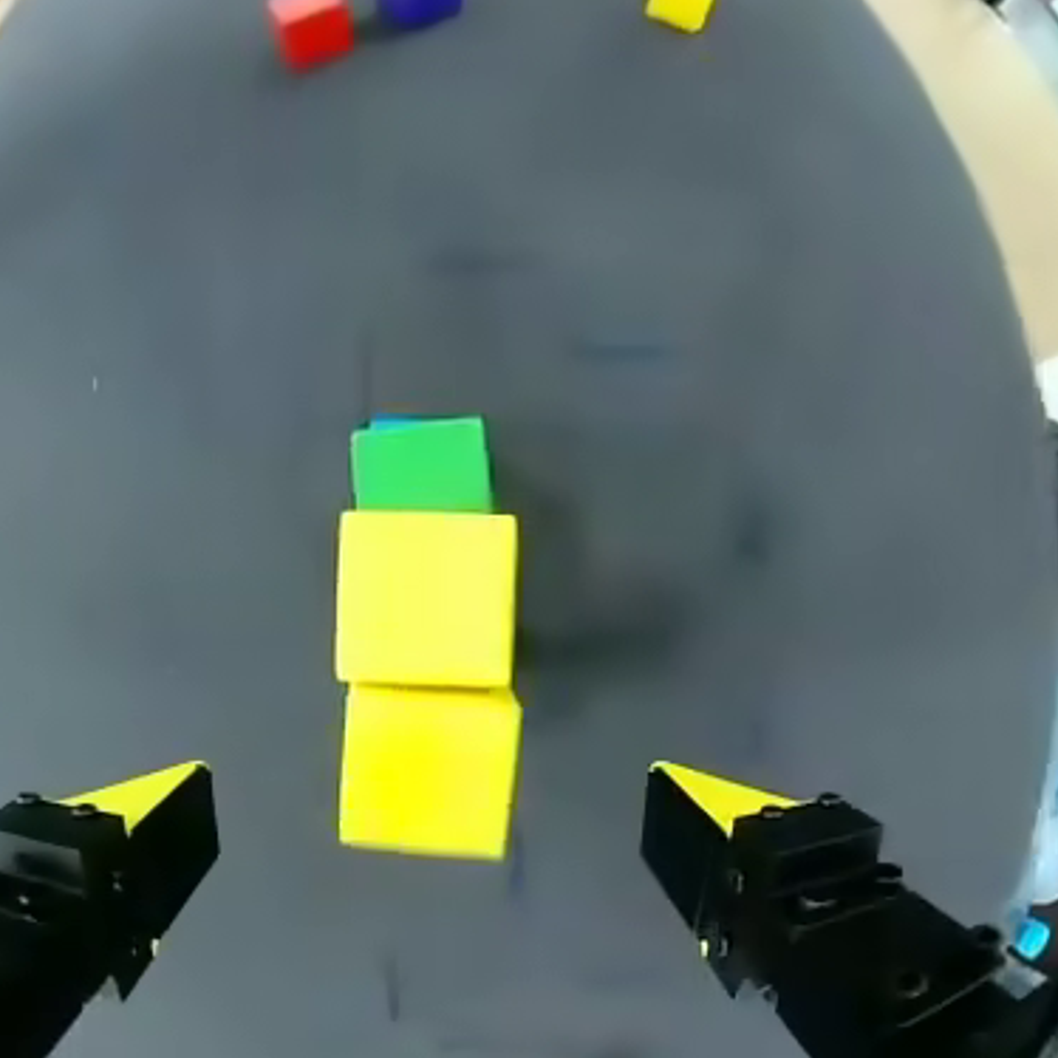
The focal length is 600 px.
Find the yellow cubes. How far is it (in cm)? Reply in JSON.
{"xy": [425, 680], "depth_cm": 10.3}
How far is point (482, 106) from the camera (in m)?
0.199
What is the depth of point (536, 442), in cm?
19.3
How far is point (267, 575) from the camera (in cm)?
19.3
